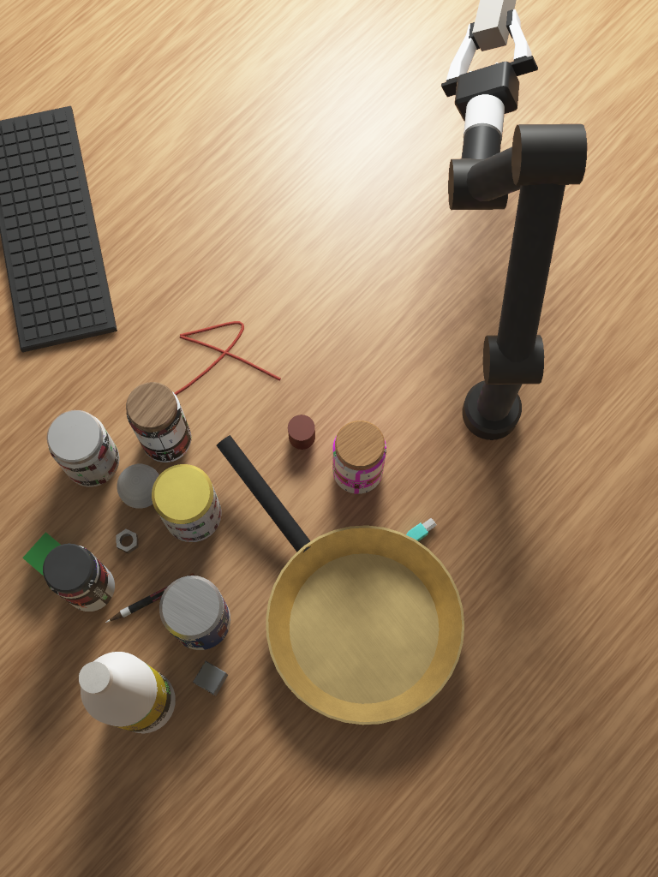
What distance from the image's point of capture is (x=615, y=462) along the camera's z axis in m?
1.446

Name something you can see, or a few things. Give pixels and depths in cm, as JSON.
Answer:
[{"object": "cylinder", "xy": [302, 432], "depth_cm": 141.9}, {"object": "keyboard", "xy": [50, 233], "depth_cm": 153.3}]

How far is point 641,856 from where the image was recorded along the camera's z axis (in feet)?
4.267

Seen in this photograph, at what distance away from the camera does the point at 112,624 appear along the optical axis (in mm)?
1384

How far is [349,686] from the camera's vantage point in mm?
1357

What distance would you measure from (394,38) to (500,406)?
0.628 metres

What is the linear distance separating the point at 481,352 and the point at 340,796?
0.601 m

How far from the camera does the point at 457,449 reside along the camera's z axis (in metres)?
1.452

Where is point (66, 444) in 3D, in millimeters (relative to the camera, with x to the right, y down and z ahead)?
(-317, 8, 1338)

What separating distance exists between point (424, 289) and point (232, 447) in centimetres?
36.0

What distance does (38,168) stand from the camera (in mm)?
1561

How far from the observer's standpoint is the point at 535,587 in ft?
4.584

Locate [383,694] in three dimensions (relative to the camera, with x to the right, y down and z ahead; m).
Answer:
(0.066, 0.312, 1.354)

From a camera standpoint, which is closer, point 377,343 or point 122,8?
point 377,343

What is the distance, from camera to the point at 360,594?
139.1cm

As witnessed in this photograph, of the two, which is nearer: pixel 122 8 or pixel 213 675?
pixel 213 675

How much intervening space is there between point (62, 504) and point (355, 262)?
514mm
